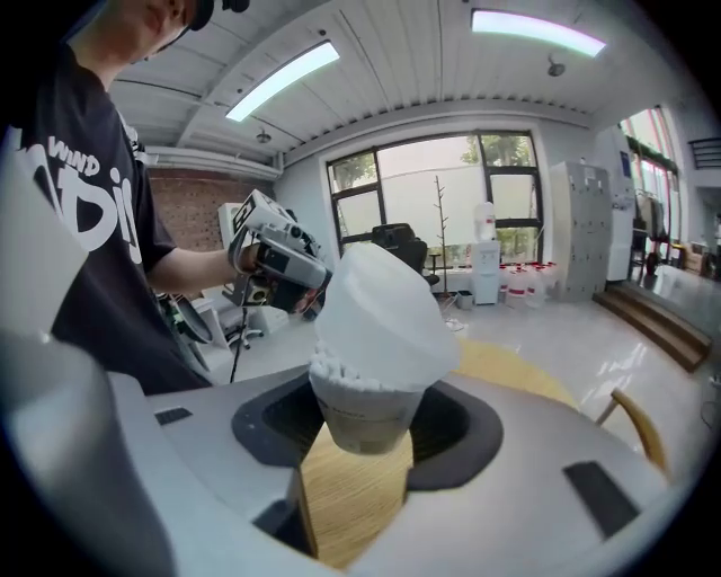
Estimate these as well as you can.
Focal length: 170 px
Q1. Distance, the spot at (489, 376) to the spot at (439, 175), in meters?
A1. Approx. 2.930 meters.

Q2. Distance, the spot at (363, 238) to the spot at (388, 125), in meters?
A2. Approx. 1.915 meters.

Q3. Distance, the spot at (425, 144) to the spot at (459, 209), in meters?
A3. Approx. 1.206 meters.

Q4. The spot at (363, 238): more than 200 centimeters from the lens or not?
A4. Yep.

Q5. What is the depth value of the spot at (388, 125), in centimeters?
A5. Approx. 200.0 centimeters.

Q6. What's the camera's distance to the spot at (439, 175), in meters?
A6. Approx. 2.327 meters.

